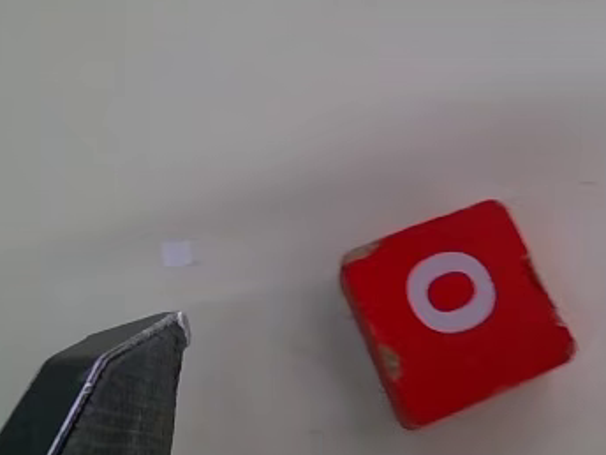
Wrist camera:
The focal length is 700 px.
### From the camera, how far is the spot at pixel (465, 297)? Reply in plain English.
Close to 11.2 centimeters.

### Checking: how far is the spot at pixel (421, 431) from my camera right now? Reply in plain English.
I'd say 11.4 centimeters.

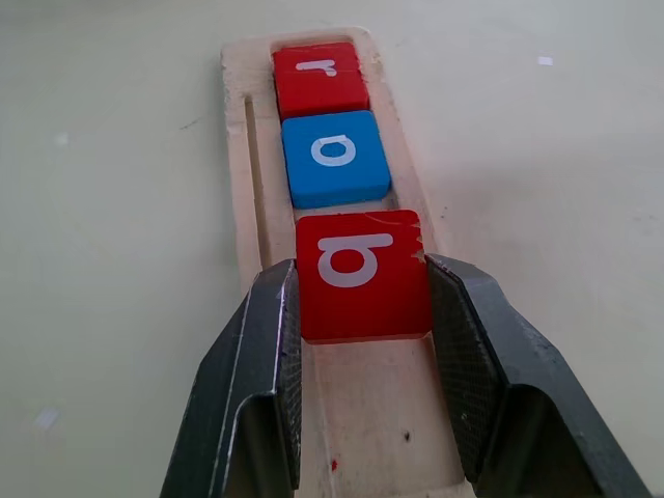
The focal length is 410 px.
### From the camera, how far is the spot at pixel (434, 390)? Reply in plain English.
Close to 10.8 centimeters.

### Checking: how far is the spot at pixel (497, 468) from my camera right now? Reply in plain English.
I'd say 6.4 centimeters.

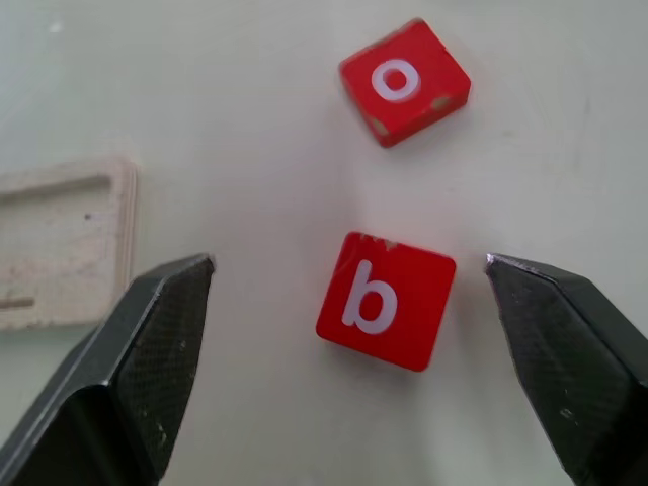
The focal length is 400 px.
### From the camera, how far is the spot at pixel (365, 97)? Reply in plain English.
Close to 12.2 centimeters.

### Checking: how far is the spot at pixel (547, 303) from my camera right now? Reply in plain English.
I'd say 7.5 centimeters.

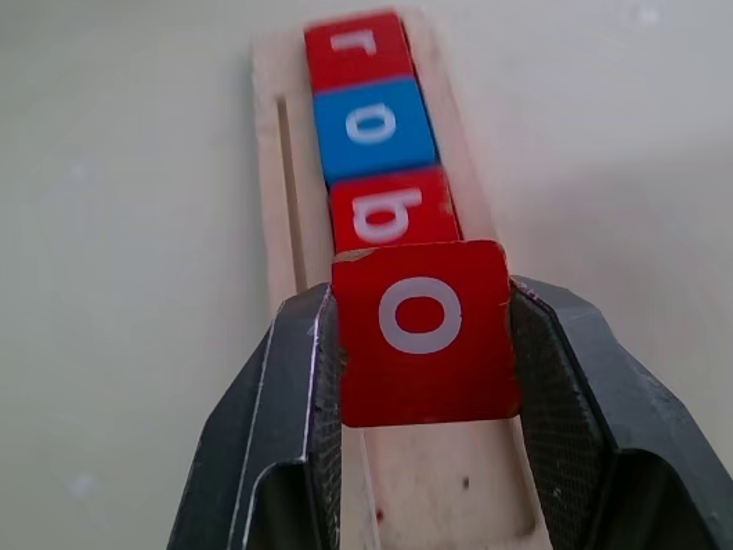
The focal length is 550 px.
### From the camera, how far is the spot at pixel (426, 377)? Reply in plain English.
Close to 9.1 centimeters.

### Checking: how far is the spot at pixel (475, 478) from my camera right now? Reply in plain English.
I'd say 11.8 centimeters.

